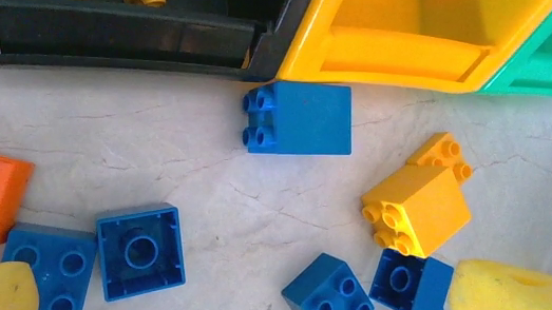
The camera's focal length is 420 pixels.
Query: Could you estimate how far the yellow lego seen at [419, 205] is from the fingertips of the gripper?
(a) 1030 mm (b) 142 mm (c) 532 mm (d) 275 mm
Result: b
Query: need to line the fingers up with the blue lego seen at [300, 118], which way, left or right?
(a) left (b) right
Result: b
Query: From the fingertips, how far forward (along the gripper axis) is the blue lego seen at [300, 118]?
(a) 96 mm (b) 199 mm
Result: a
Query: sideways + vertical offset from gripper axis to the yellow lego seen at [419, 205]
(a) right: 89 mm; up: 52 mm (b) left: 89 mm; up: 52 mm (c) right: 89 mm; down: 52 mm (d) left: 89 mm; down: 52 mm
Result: c
